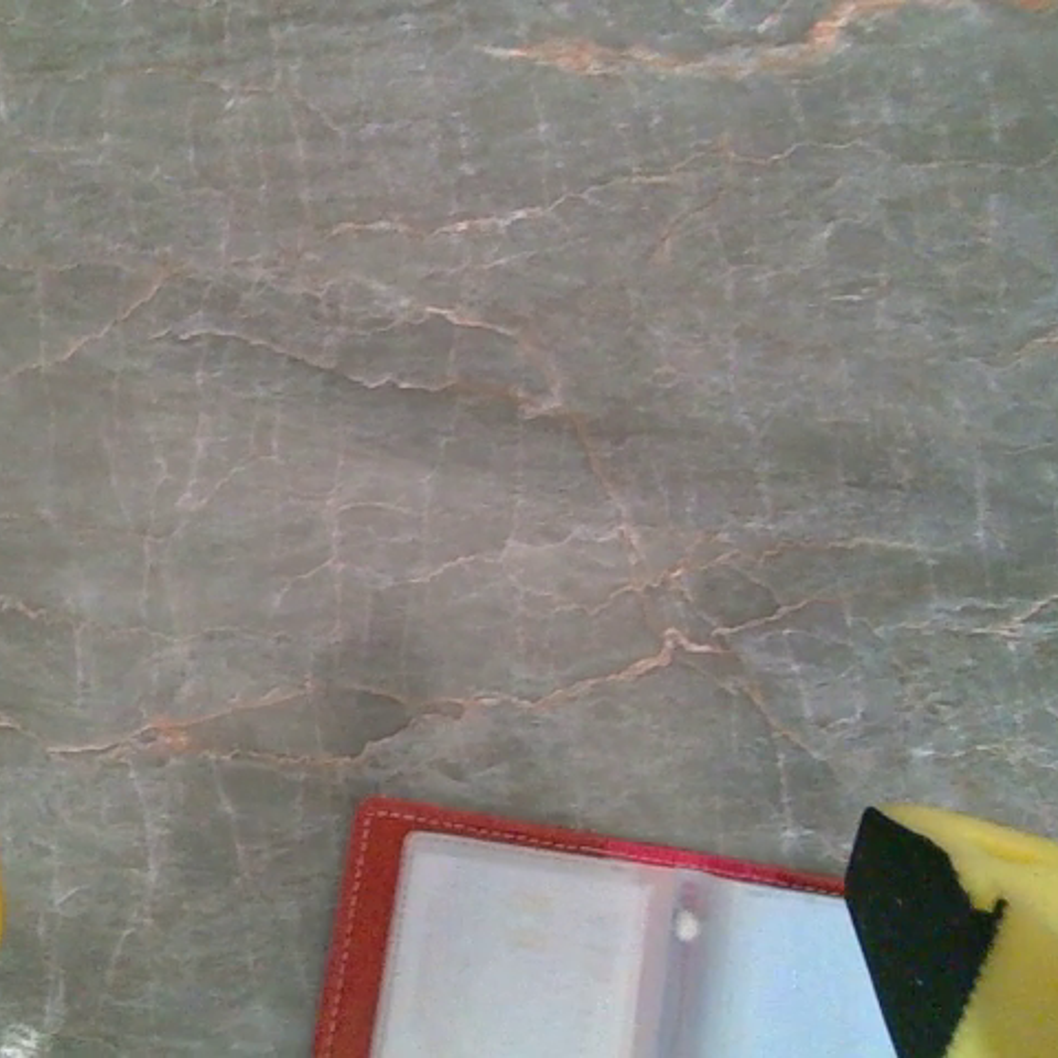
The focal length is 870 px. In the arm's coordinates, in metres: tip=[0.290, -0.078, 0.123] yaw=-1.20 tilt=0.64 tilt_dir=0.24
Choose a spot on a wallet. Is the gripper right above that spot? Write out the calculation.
Wallet: pixel (492, 937)
Going straight down, the gripper lands at: (379, 767)
Gap right in the image: about 0.026 m
Gap up in the image: about -0.038 m
Image right, in the arm's axes = (cos(yaw), sin(yaw)) = (cos(-1.20), sin(-1.20)) = (0.362, -0.932)
Image up, in the arm's axes = (-sin(yaw), cos(yaw)) = (0.932, 0.362)
Move = gap right * image right + gap up * image up = 0.026 * (0.362, -0.932) + (-0.038) * (0.932, 0.362) = (-0.026, -0.038) m
New position = tip + move = (0.290, -0.078) + (-0.026, -0.038) = (0.264, -0.116) m
Length of the move = sqrt((-0.026)^2 + (-0.038)^2) = 0.046 m
Lined up (within 0.02 m)? 0.046 >= 0.02, so no
